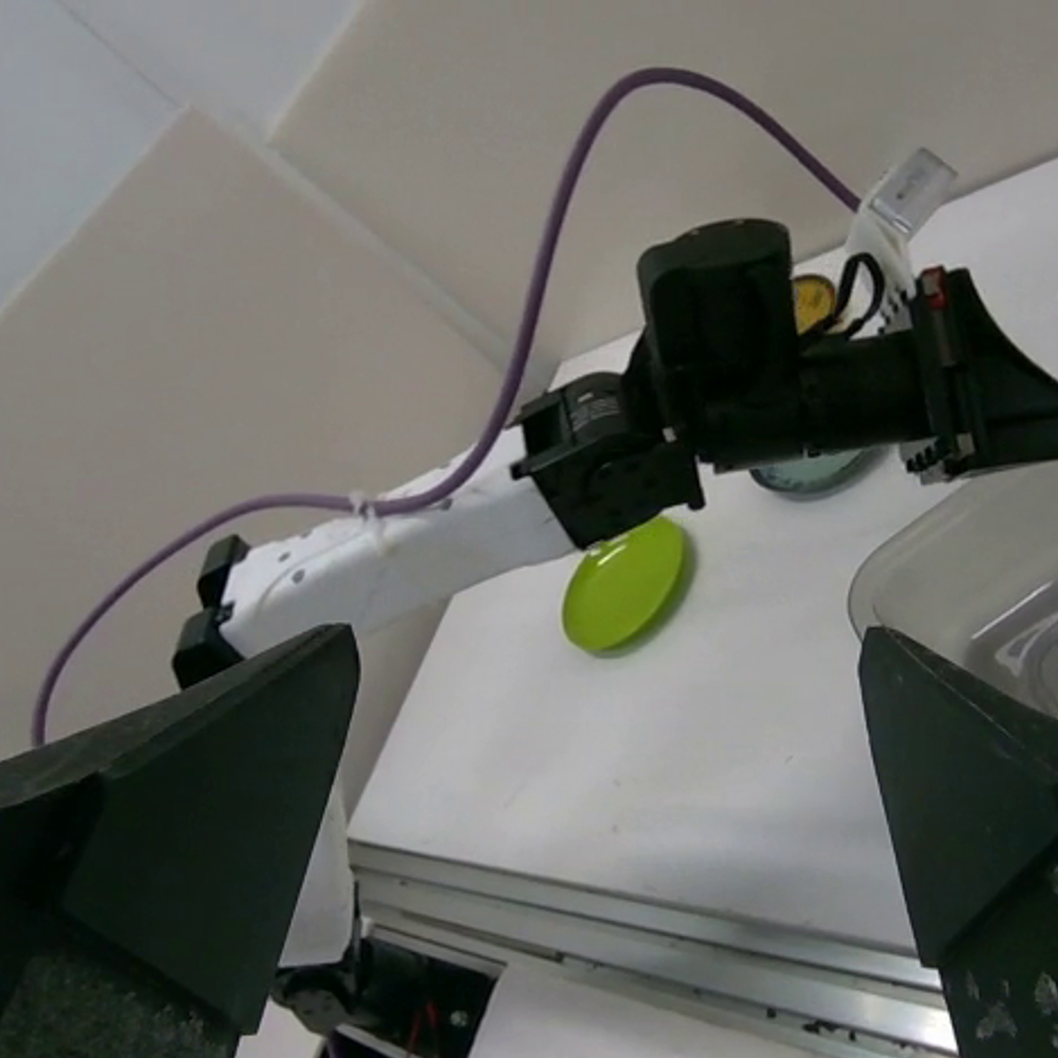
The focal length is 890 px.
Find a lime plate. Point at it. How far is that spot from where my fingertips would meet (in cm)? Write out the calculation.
Where the fingertips would meet: pixel (603, 648), depth: about 14.9 cm
Lime plate: pixel (626, 585), depth: about 86.0 cm
Ahead = object depth - fingertip depth = 86.0 - 14.9 = 71.1 cm
Right of the fingertips: about -0.6 cm
Down from the fingertips: about 3.0 cm
Distance = sqrt(ahead^2 + right^2 + down^2) = sqrt(71.1^2 + (-0.6)^2 + 3.0^2) = 71.2 cm
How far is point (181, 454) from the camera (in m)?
0.954
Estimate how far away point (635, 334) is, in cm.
118.0
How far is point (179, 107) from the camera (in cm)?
106.7
